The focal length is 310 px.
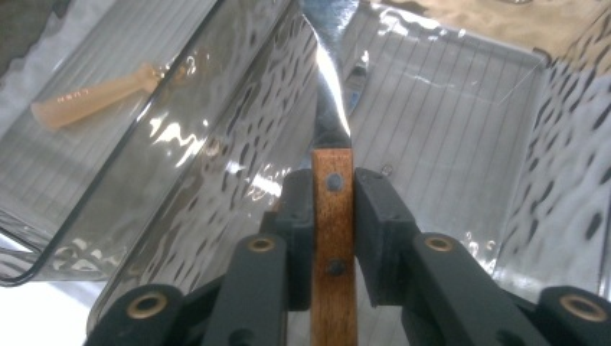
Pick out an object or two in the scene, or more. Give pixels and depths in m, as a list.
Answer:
- knife [333,216]: 0.084 m

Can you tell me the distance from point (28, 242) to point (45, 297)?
45 mm

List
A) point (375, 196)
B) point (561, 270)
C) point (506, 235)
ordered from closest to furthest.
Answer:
1. point (375, 196)
2. point (561, 270)
3. point (506, 235)

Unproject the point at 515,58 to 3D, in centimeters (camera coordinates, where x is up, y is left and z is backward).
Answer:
(8.2, -15.0, -22.2)

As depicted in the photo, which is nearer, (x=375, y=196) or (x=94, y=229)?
(x=375, y=196)

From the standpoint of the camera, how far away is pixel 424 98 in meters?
0.21

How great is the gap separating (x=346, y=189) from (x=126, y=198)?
113mm

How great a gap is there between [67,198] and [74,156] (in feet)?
0.10

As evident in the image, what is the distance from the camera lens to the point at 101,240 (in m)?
0.14

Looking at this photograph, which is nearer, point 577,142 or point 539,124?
point 577,142

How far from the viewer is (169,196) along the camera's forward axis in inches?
4.81

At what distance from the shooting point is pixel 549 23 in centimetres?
20.2

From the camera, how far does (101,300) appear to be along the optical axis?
10.8 cm

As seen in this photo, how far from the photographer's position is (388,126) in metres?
0.21

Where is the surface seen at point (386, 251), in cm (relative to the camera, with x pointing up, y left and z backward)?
(-1.7, -1.8, -7.0)

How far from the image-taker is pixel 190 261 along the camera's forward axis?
0.517ft

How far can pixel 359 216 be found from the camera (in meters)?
0.08

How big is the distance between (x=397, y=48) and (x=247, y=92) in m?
0.14
